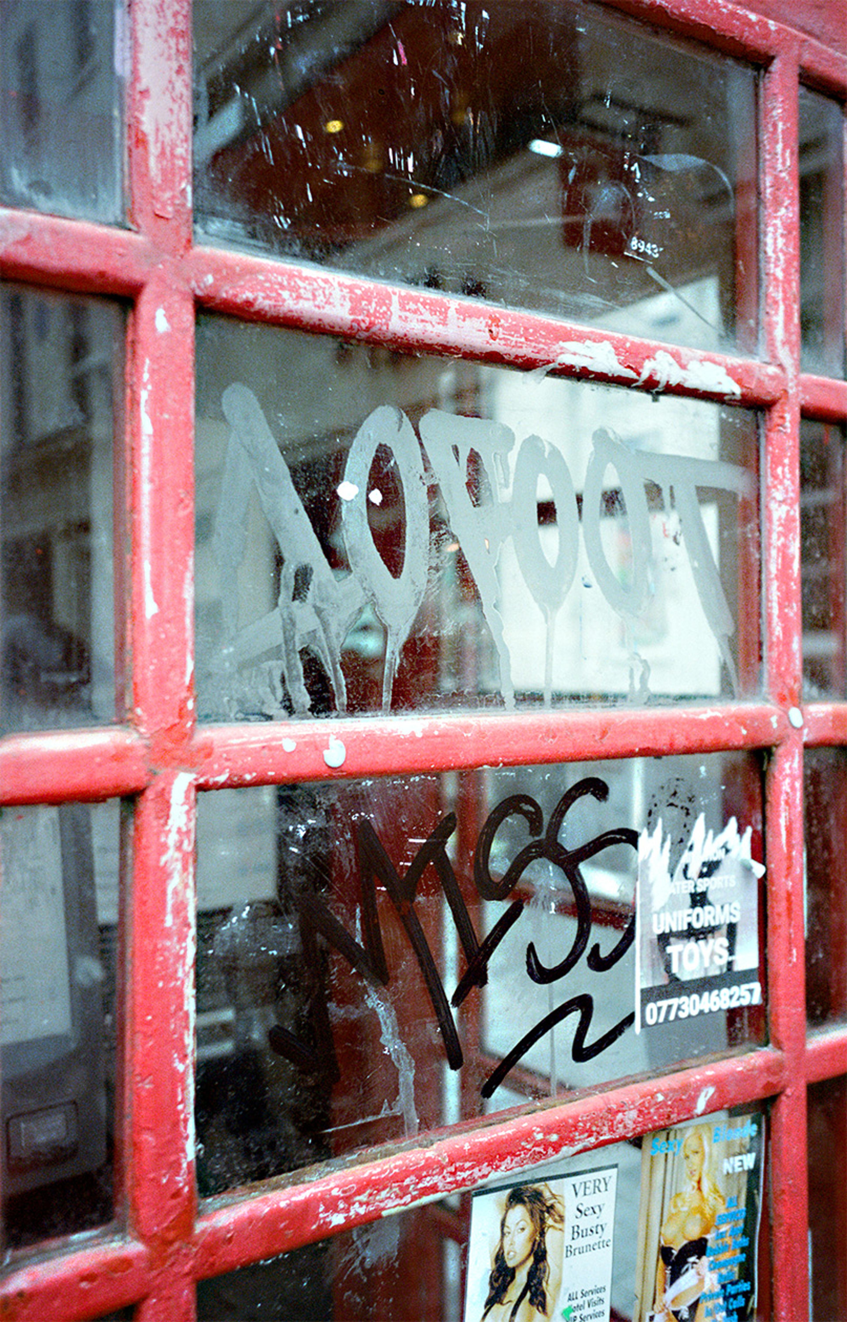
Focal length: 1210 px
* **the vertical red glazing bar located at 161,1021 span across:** 3.1 cm.
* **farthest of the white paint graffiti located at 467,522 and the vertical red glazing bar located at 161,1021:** The white paint graffiti.
